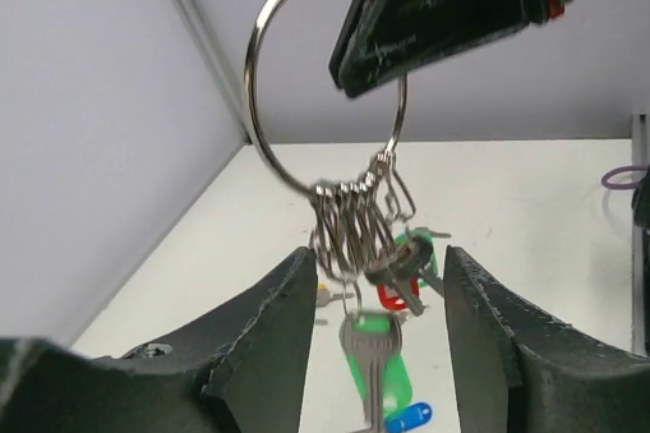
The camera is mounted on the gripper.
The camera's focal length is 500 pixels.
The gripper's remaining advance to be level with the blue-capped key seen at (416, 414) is 6.7 centimetres.
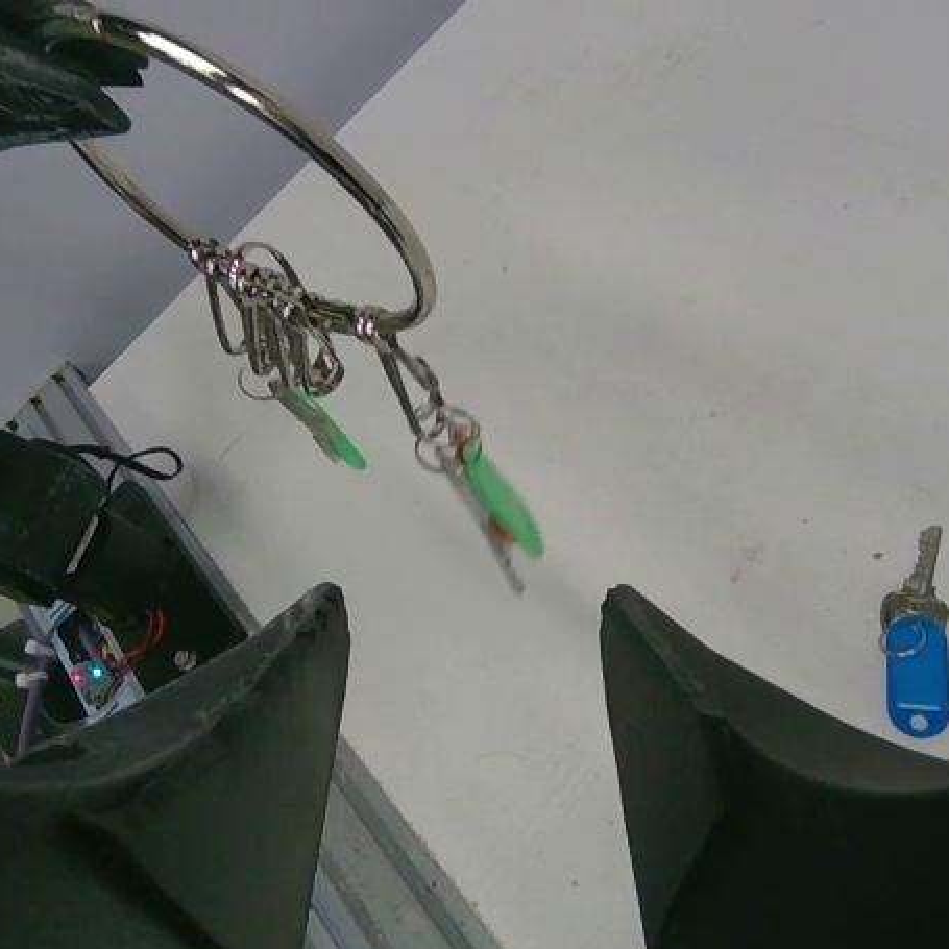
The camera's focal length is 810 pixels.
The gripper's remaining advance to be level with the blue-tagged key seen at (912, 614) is 9.5 centimetres.
